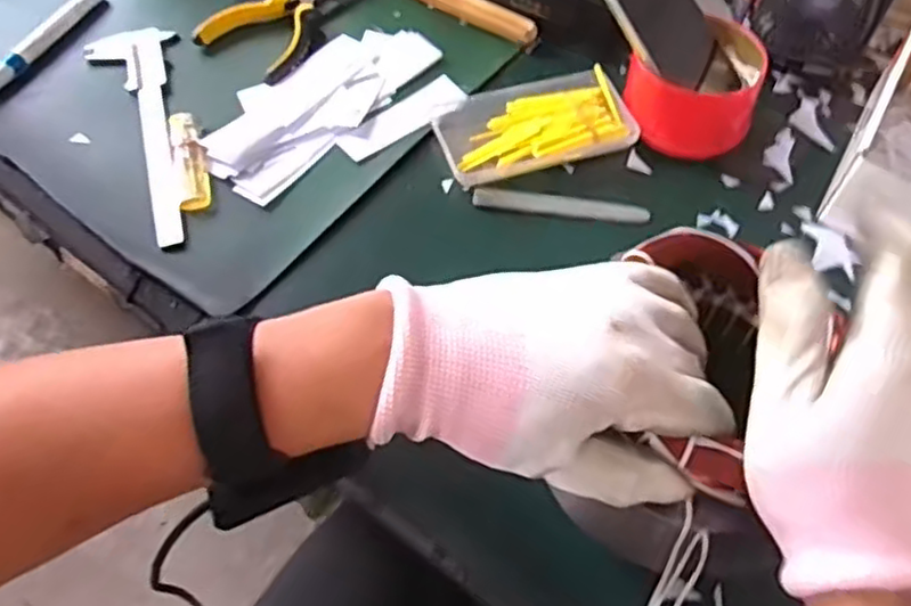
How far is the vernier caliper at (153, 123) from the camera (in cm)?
59.4
